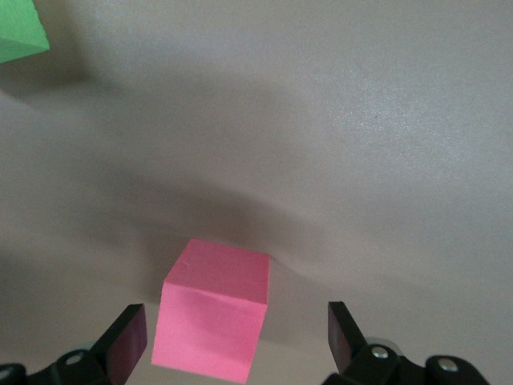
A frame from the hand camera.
To extend this photo's scene beyond the gripper, continuing away from the green block at column 22, row 32, should I add canvas on the right or left edge? right
Of the deep pink block at column 212, row 309 or the green block at column 22, row 32, which one would someone be wrong to call the one on the left in this photo? the deep pink block
If objects were handed over in order from the top of the image to the bottom, which of the deep pink block at column 212, row 309 or the green block at column 22, row 32 would be handed over last? the deep pink block
If the photo were a map with north at the top, would the green block at column 22, row 32 be north of the deep pink block at column 212, row 309? yes
